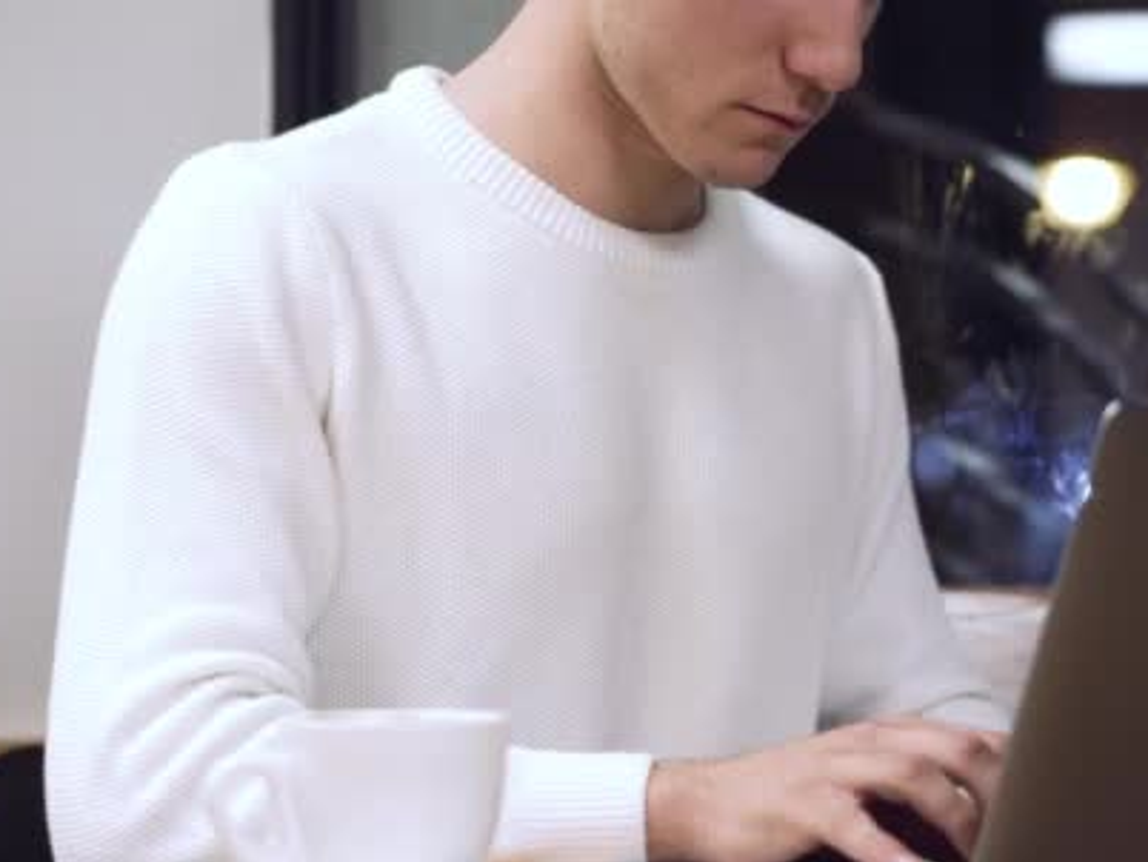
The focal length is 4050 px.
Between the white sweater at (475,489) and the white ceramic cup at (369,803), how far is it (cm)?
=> Around 59 cm.
